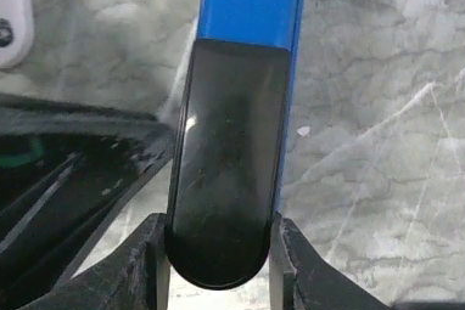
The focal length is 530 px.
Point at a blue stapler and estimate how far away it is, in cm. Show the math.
Pixel: (225, 178)
Opposite edges: (188, 73), (291, 86)
Size in the image = √((291 − 188)² + (86 − 73)²) = 104 px
Real size ≈ 2.6 cm
Distance from the camera = focal length × real size / size in the image = 530 × 2.6 / 104 = 13.2 cm
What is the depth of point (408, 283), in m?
0.19
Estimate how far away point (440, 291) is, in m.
0.19
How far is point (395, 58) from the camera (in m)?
0.18
